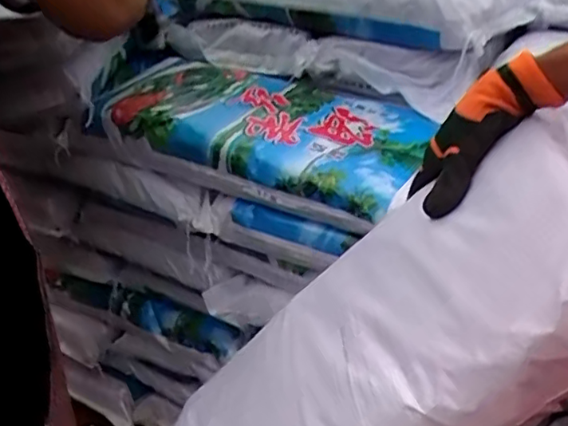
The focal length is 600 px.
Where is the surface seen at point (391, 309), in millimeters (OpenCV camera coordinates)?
(88, 80, 494)

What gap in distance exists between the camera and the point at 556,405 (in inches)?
15.59

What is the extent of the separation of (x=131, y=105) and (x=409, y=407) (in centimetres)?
58.5

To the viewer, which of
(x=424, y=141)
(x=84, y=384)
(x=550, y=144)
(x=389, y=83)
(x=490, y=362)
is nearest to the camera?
(x=490, y=362)

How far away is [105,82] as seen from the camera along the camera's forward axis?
87.6cm

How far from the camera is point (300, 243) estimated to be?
2.476ft

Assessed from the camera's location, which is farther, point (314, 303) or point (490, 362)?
point (314, 303)

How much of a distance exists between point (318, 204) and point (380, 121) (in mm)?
179

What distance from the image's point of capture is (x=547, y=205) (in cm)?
43.4

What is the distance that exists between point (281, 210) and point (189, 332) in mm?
367

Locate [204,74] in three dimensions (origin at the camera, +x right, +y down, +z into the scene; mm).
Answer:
(-124, -217, 938)

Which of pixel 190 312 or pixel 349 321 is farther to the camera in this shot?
pixel 190 312

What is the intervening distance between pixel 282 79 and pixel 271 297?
1.089 feet

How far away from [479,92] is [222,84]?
471 millimetres

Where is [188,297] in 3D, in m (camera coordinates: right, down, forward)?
(-0.160, 0.143, 1.007)

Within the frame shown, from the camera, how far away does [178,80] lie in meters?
0.93

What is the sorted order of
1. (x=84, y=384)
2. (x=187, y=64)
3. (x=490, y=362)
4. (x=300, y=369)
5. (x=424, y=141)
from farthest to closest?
(x=84, y=384) > (x=187, y=64) > (x=424, y=141) > (x=300, y=369) > (x=490, y=362)

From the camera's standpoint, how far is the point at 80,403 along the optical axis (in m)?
1.19

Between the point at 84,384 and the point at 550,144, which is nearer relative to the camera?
the point at 550,144

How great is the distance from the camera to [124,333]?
3.719ft

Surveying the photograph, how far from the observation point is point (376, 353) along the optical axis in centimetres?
47.7

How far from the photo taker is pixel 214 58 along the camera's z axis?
3.283ft

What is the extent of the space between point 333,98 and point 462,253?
44.1cm
